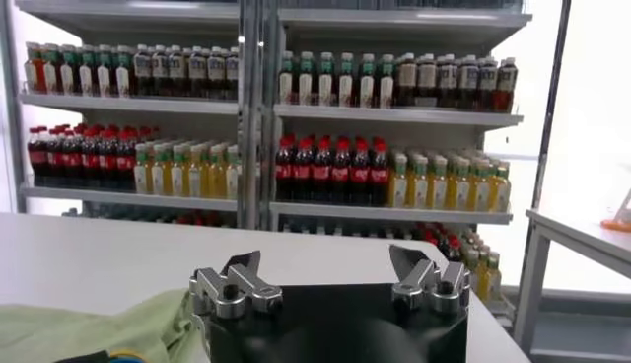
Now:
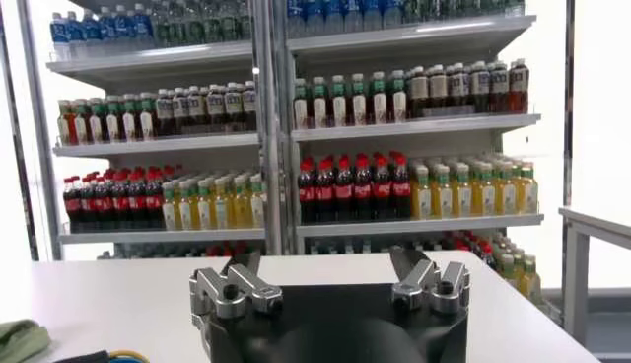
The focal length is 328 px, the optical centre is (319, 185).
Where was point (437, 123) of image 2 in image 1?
[421, 114]
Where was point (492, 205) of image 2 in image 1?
[465, 201]
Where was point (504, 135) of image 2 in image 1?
[486, 133]
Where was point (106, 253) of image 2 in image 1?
[73, 210]
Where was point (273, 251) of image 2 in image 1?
[245, 224]
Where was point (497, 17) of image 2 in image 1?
[494, 12]
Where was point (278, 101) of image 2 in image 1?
[263, 72]
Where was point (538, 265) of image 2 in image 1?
[501, 263]
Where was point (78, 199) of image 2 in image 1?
[44, 152]
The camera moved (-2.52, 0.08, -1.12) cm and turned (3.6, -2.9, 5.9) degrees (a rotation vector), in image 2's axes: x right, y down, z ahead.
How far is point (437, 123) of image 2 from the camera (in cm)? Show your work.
Same point in image 1: (421, 114)
Lens distortion: small
With the camera's turn undone = (421, 114) rotated by (-3.6, 2.9, -5.9) degrees = (431, 123)
Disparity in x = 431 - 437 = -6 px, too small to triangulate
Estimated depth ≈ 114.6 cm
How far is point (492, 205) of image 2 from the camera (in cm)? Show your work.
Same point in image 1: (465, 201)
Lens distortion: small
With the camera's turn undone = (465, 201) rotated by (-3.6, 2.9, -5.9) degrees = (488, 206)
Disparity in x = 488 - 492 = -4 px, too small to triangulate
Estimated depth ≈ 115.0 cm
